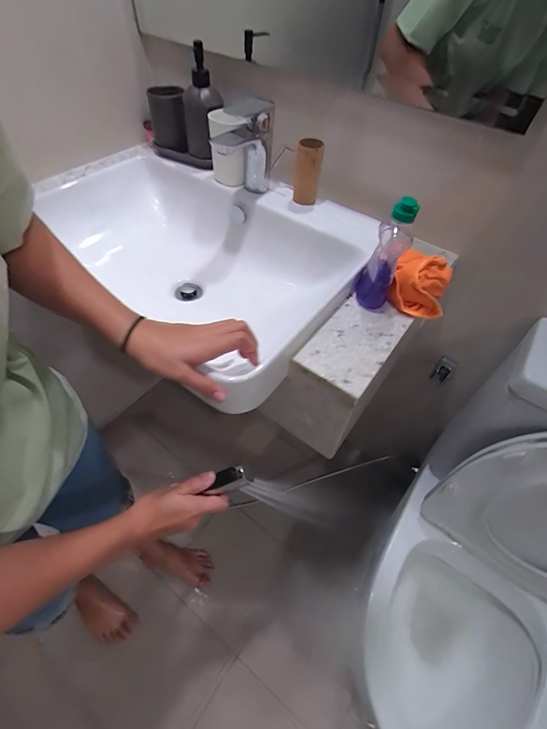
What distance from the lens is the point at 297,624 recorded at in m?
1.005

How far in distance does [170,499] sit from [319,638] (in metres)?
0.854

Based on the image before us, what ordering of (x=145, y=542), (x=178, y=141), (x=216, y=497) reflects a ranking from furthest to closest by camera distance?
(x=145, y=542) > (x=178, y=141) > (x=216, y=497)

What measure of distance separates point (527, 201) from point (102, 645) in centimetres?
144.0

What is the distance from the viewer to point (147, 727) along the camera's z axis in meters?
0.826

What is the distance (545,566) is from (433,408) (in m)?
0.399

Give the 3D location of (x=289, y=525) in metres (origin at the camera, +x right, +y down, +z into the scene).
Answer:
(0.056, 0.551, 1.163)

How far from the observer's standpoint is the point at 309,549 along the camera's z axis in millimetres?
1108

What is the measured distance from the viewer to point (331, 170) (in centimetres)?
76.4

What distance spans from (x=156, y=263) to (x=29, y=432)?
48.8 centimetres

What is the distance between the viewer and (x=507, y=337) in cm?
71.0

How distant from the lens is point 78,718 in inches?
32.22

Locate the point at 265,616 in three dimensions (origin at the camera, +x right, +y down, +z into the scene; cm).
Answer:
(-2.4, 75.8, 101.8)

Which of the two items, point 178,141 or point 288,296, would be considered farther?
point 178,141

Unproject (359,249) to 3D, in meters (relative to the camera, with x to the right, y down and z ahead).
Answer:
(0.151, -0.203, 0.599)

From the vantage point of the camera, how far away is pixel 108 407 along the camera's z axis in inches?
48.48

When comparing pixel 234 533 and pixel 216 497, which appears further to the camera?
pixel 234 533

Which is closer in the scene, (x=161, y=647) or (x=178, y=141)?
(x=178, y=141)

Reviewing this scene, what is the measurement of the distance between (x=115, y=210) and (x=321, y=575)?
3.839 feet

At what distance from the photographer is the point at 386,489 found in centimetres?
113.2

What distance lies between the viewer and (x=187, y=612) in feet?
3.328

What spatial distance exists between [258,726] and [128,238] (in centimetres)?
124.9

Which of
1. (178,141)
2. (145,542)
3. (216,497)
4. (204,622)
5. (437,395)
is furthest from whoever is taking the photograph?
(145,542)
